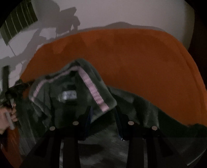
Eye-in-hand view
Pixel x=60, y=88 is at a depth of 6.0 inches.
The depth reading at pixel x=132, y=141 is 1.9 inches.
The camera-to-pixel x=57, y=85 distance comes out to 6.2 inches.
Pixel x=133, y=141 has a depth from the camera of 1.9 inches.
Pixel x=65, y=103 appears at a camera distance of 5.6 inches.
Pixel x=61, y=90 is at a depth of 6.0 inches.
